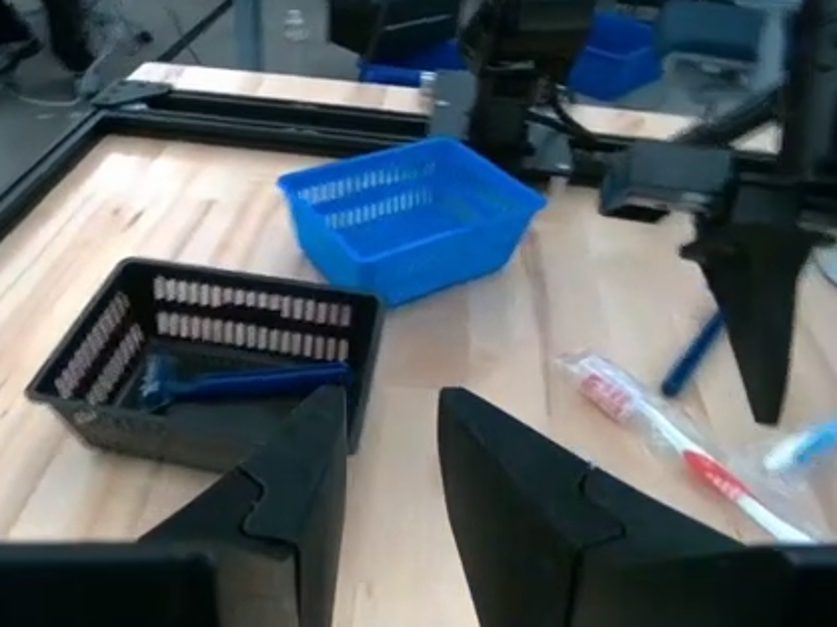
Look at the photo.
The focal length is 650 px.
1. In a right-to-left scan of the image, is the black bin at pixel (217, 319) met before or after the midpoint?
after
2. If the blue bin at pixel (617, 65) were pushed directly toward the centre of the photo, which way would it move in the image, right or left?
left
